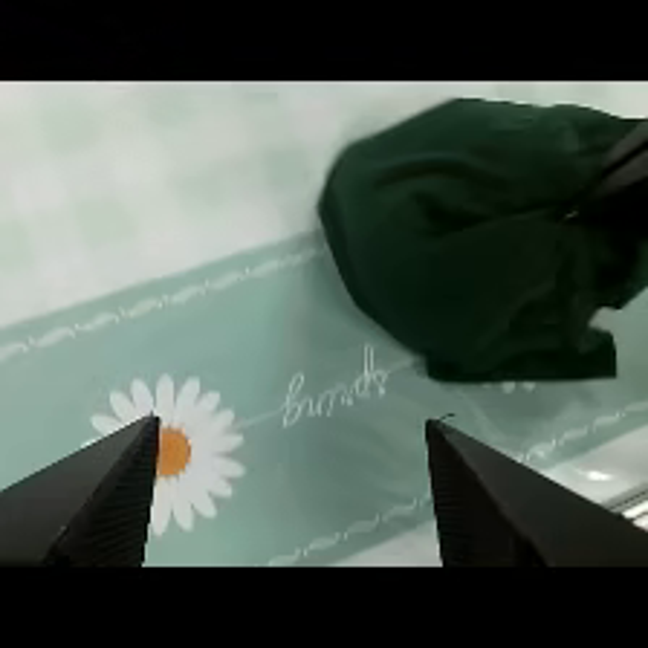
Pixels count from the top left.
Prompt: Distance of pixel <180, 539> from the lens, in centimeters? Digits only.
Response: 51.9

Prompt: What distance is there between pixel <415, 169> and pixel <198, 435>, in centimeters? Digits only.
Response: 27.5

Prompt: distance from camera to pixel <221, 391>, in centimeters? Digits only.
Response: 53.8

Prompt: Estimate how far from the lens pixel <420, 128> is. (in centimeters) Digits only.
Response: 58.5

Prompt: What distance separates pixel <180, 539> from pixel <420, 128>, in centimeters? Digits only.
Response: 38.4

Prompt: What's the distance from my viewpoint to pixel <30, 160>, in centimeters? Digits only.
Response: 52.8

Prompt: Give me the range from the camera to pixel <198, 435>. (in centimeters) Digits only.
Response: 53.0

